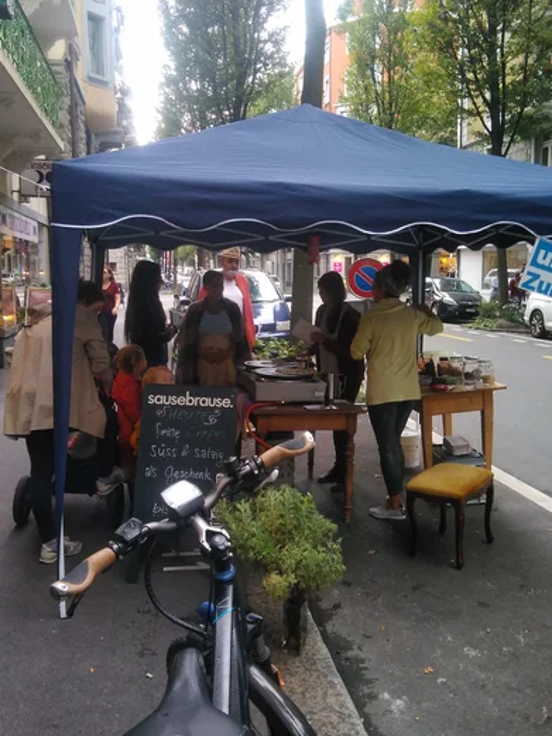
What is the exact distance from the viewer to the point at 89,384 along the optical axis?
4.68 m

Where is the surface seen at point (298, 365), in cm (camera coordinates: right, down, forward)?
(20, -2, 599)

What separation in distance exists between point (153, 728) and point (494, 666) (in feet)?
8.31

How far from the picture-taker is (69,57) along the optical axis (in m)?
18.7

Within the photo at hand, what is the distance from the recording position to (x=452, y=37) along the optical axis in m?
21.1

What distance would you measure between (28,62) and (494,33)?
50.7 feet

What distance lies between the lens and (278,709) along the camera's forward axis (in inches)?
80.2

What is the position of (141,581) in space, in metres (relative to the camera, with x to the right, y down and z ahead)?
(-0.85, 1.35, 4.42)

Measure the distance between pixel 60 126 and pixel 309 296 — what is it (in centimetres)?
984

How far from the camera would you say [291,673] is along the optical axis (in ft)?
11.0

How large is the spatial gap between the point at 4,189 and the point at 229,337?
30.2 feet

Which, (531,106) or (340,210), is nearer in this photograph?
(340,210)

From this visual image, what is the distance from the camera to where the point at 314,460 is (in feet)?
22.5

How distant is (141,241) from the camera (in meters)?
7.82

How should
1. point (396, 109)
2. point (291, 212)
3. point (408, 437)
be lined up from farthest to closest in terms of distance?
point (396, 109) → point (408, 437) → point (291, 212)

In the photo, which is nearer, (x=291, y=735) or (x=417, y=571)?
(x=291, y=735)

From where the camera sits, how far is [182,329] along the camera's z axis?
244 inches

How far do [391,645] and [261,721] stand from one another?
1142mm

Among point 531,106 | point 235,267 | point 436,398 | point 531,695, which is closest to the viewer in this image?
point 531,695

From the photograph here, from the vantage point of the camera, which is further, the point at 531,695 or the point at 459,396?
the point at 459,396

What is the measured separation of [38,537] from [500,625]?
3.21 m

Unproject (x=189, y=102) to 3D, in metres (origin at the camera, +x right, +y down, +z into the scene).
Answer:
(-2.83, -8.74, 22.34)

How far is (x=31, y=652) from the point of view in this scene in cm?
358
